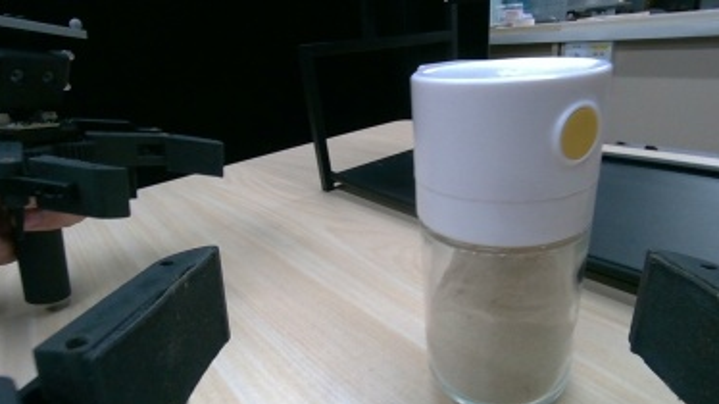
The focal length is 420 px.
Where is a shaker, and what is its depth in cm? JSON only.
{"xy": [504, 239], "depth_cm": 12.9}
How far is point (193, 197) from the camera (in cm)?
43.7
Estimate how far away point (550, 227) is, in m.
0.128
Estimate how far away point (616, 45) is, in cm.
142.7
